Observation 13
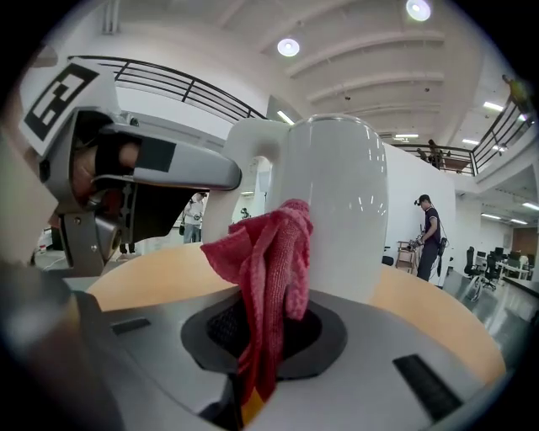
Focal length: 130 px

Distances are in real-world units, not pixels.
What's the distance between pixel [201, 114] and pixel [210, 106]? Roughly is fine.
0.5 m
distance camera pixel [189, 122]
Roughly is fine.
1.8 m
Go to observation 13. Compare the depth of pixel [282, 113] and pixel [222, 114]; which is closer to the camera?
pixel [222, 114]
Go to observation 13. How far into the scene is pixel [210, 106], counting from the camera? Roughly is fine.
2.1 m
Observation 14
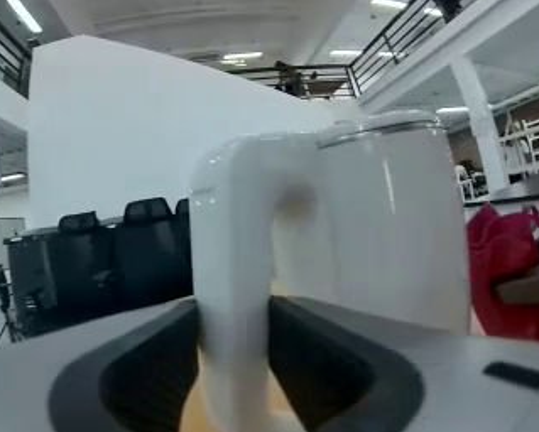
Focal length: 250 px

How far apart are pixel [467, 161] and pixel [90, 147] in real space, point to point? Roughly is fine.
10.4 m
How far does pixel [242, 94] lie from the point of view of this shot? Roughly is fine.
3.1 m
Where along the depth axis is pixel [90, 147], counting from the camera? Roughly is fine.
2.5 m
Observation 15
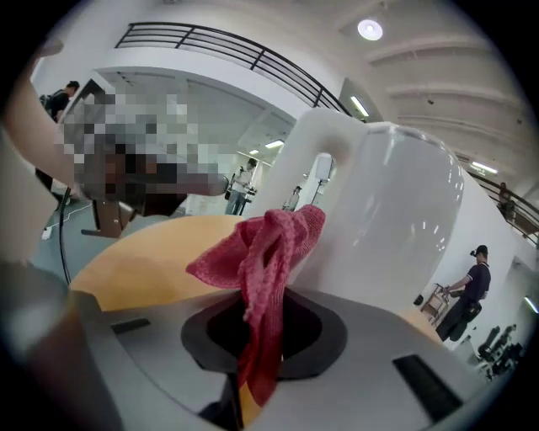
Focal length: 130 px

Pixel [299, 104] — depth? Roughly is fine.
2.0 m
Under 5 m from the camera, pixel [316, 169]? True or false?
true
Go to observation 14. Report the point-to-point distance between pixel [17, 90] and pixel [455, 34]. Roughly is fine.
6.3 m
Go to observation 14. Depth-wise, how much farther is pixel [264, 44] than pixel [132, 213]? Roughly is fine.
5.8 m
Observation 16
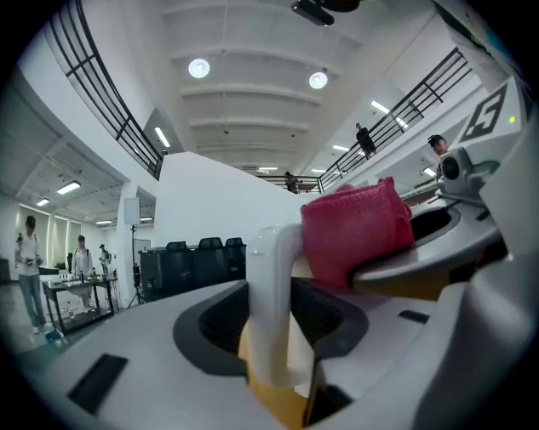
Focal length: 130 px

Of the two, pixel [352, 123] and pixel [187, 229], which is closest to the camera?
pixel [187, 229]
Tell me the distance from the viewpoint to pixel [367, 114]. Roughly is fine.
4.1 m
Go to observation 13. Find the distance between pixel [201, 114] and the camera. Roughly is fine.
1.9 m
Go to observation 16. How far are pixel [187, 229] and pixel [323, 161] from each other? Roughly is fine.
8.5 m
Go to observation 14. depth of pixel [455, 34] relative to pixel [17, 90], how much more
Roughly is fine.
0.7 m
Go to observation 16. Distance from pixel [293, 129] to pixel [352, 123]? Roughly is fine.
3.0 m
